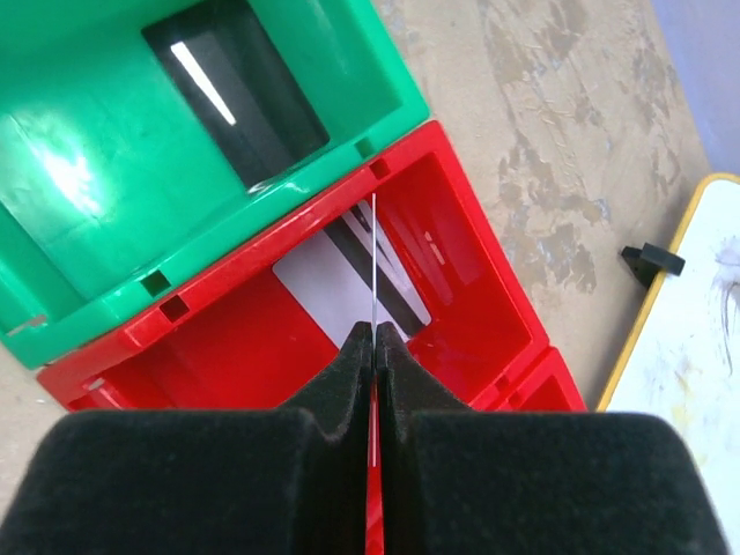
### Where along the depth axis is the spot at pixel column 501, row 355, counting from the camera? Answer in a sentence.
The depth is 21.5 centimetres.

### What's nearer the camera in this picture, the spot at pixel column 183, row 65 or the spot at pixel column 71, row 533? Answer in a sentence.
The spot at pixel column 71, row 533 is closer.

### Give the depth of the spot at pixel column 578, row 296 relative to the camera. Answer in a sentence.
It's roughly 33.3 centimetres from the lens.

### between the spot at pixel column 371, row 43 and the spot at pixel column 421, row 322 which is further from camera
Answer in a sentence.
The spot at pixel column 421, row 322 is further.

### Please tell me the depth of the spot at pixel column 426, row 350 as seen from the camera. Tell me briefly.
Close to 25.4 centimetres.

